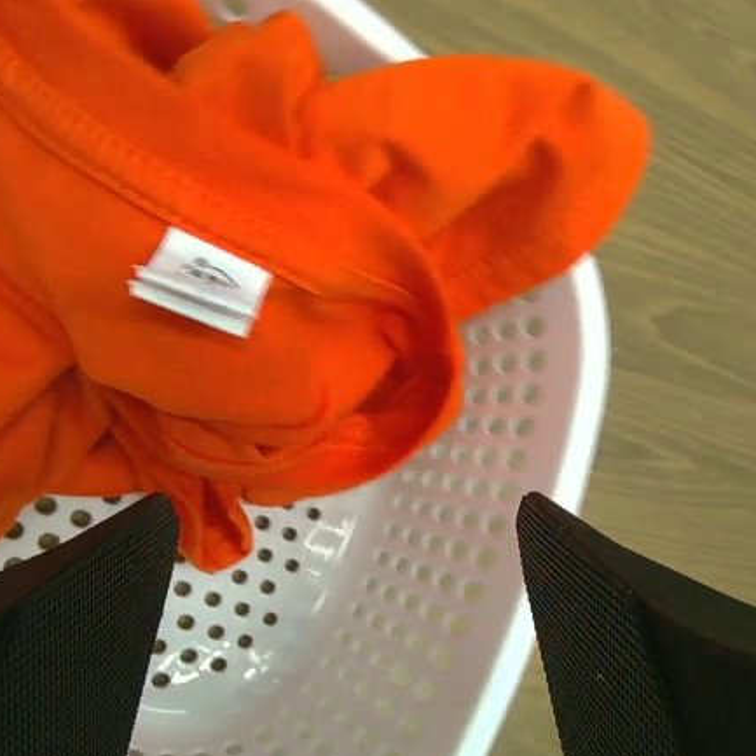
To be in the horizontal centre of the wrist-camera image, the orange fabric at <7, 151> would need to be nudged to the right.
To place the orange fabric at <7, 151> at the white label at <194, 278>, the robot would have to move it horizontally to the right in the image.
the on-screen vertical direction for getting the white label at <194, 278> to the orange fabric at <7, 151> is up
